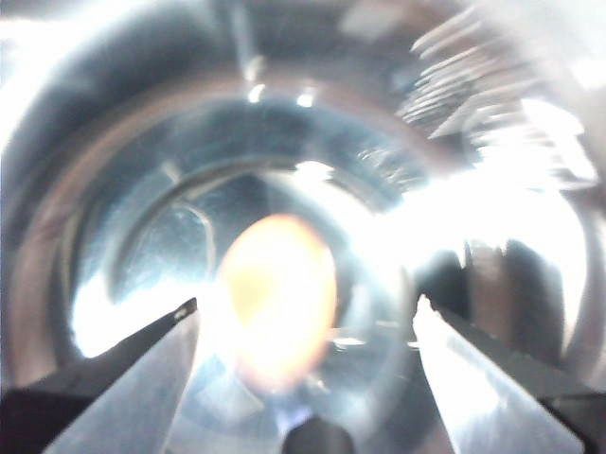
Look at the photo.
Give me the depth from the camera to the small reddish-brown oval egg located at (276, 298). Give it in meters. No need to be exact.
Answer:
Approx. 0.20 meters.
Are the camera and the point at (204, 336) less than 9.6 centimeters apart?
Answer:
No.
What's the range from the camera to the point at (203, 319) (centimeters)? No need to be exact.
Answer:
Approx. 12 centimeters.
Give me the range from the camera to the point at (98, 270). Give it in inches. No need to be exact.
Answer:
Approx. 7 inches.
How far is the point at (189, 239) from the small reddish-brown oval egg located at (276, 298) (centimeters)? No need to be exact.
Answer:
Approx. 5 centimeters.
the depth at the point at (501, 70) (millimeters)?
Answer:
Approx. 160 millimeters.
